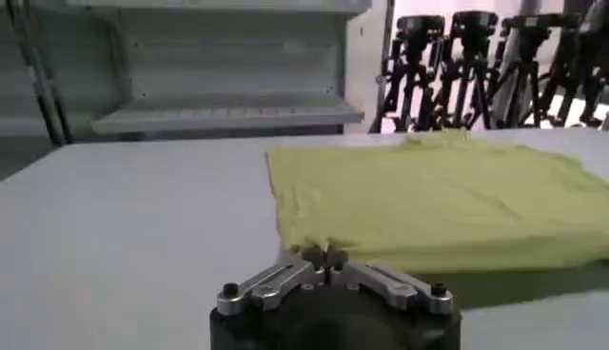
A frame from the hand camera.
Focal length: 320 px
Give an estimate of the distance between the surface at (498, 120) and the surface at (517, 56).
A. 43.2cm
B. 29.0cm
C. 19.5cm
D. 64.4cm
B.
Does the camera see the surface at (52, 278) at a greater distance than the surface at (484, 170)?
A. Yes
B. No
B.
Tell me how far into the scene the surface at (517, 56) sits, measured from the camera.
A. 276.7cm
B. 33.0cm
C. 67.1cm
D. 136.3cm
D.
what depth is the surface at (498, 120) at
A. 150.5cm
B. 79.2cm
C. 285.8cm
A.
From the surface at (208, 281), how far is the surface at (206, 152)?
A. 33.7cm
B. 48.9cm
A.
